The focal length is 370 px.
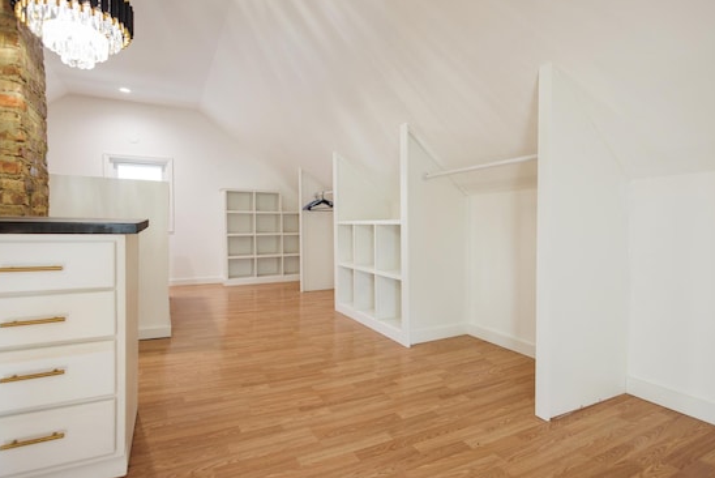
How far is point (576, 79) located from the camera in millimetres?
1661

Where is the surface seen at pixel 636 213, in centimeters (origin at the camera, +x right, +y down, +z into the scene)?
(144, -13, 190)

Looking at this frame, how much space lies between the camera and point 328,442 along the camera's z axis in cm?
155

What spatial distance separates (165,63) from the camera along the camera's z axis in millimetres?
4109

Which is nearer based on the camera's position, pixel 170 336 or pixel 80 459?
pixel 80 459

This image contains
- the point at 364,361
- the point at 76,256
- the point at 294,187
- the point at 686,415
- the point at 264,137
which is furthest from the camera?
the point at 294,187

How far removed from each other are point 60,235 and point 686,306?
8.43 feet

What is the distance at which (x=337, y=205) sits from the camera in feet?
12.8

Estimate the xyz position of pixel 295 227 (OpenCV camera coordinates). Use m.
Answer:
(-1.04, -0.19, 6.26)

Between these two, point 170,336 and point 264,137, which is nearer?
point 170,336

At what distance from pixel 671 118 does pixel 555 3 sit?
69 centimetres

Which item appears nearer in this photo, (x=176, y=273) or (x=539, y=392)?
(x=539, y=392)

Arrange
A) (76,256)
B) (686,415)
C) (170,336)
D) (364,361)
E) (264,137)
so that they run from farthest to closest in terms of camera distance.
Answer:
(264,137)
(170,336)
(364,361)
(686,415)
(76,256)

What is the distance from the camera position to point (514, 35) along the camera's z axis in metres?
1.66

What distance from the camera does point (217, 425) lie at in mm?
1701

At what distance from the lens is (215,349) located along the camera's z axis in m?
2.77

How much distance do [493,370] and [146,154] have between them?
5.55 meters

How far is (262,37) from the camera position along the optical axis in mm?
3121

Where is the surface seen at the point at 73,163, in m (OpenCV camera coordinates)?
(-3.94, -1.04, 5.22)

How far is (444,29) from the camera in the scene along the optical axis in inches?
73.7

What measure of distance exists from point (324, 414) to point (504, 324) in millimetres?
1563

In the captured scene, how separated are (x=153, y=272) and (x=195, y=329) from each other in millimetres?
646

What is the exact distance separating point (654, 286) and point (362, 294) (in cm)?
237
